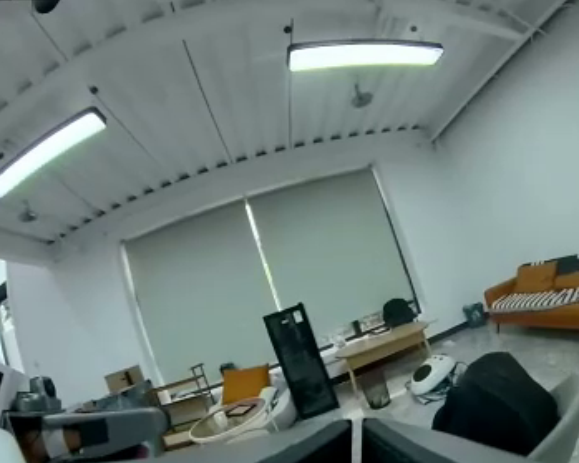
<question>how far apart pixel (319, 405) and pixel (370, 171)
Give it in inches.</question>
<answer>Around 114.5 inches</answer>
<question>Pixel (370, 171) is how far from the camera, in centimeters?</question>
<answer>Around 334.3 centimeters</answer>
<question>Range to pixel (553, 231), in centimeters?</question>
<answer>Around 162.4 centimeters</answer>
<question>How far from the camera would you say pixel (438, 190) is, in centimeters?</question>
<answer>Around 303.8 centimeters</answer>
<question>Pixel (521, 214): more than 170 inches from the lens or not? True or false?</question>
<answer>False</answer>
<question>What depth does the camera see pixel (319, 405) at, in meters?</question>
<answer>Around 1.855 meters</answer>
